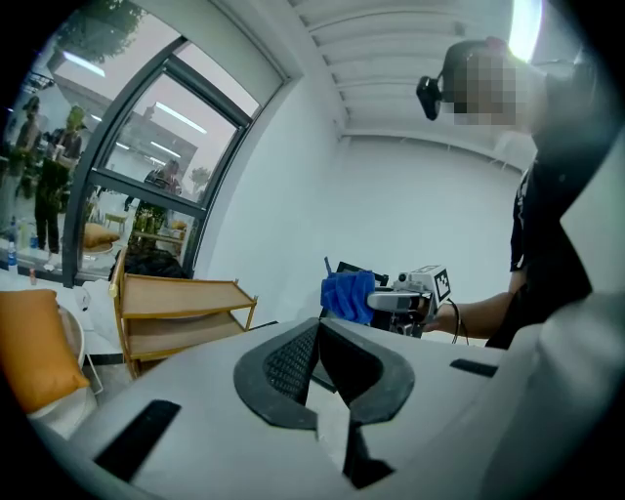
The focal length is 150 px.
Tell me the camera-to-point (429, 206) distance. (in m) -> about 1.25 metres
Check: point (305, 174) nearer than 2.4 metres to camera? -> yes
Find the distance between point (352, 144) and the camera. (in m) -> about 1.72 metres
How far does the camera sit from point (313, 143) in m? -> about 1.35 metres
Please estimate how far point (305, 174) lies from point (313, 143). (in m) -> about 0.37 metres
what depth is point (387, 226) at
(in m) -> about 1.41 metres
